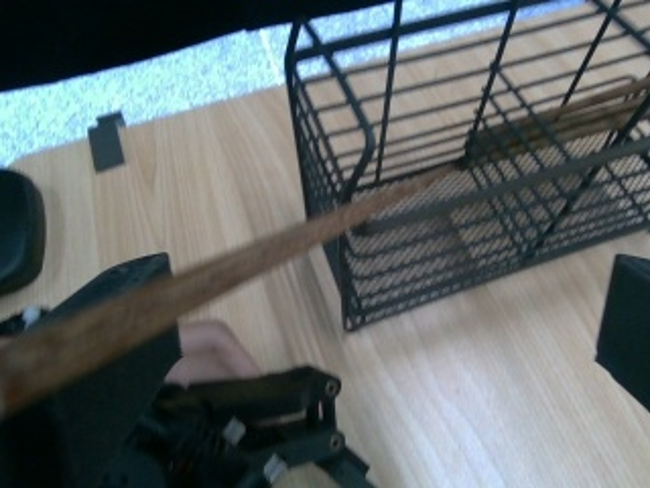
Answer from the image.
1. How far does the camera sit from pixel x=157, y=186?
30.5 cm.
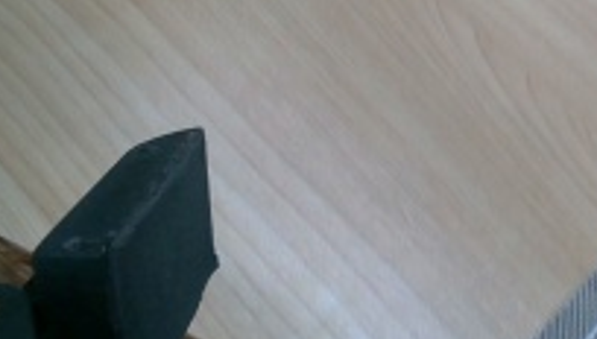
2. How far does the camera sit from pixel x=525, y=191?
23.2 cm.
